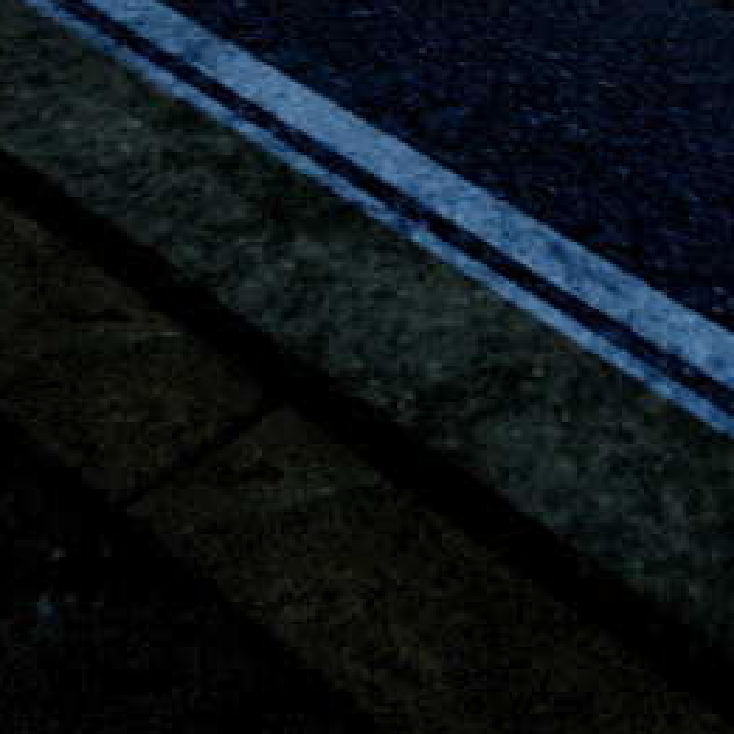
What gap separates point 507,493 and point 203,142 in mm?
983

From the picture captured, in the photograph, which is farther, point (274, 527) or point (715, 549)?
point (715, 549)

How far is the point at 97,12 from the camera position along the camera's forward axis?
2203 millimetres

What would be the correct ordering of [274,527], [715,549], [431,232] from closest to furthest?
[274,527]
[715,549]
[431,232]

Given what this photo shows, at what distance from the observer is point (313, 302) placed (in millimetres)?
1572

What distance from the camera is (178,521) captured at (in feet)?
3.75

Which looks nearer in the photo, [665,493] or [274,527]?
[274,527]

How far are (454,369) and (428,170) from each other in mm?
650

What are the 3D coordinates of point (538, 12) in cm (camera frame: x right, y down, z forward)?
(61, -127, 303)

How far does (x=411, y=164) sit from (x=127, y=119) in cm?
59

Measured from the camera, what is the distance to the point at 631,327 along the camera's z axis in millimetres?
1678

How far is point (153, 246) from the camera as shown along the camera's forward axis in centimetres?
162

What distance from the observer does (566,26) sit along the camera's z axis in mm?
2986

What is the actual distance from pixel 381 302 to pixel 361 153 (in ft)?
1.72

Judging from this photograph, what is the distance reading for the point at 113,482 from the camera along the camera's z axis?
3.84 feet

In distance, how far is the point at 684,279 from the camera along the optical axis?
6.09 feet

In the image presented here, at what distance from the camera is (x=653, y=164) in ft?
7.45

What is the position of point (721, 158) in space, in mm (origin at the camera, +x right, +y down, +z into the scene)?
(1014, -598, 2406)

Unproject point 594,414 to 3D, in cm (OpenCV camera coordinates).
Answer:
(38, 7, 147)

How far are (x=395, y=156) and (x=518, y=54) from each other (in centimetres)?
93

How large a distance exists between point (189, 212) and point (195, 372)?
47cm

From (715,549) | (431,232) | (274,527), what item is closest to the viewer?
(274,527)

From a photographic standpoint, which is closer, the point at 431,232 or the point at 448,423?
the point at 448,423
